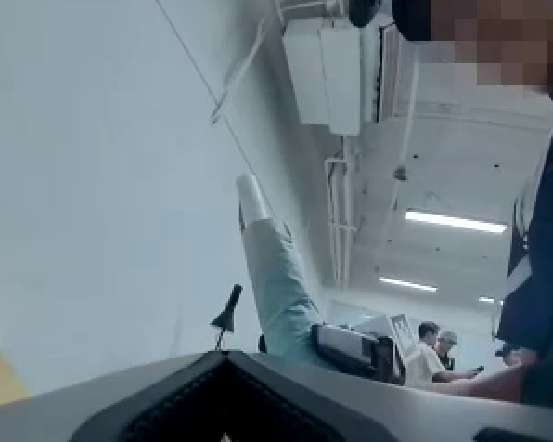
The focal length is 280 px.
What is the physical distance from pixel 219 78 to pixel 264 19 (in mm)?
633

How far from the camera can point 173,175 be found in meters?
1.23

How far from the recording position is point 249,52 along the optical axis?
1593mm

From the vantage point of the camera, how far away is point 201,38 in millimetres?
1234

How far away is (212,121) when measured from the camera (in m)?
1.45

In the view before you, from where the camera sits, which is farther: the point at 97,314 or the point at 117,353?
the point at 117,353

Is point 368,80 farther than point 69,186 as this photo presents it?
Yes

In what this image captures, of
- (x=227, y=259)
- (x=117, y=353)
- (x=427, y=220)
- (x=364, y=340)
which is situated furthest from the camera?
(x=427, y=220)

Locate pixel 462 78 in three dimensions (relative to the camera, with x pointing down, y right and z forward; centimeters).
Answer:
(-119.4, 166.2, 214.8)

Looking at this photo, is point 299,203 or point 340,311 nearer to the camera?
point 299,203

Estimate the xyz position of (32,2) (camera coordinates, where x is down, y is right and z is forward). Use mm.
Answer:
(-635, -664, 482)

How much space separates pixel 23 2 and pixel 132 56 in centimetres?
45.0

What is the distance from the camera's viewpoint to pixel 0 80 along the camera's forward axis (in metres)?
0.47

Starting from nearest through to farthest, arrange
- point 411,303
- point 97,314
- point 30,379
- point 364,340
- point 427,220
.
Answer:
point 364,340, point 30,379, point 97,314, point 427,220, point 411,303

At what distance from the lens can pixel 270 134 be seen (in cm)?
224.5

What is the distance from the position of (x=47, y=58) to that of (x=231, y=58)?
3.711 feet

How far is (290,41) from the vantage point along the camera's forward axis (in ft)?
5.61

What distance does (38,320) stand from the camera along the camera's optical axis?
68.1cm

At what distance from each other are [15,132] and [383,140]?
350.6 centimetres

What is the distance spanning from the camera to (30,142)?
0.60 m

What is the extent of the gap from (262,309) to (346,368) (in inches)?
4.03

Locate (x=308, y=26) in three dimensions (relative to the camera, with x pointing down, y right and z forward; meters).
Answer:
(-1.290, 0.260, 1.678)

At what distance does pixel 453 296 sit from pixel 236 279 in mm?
6018
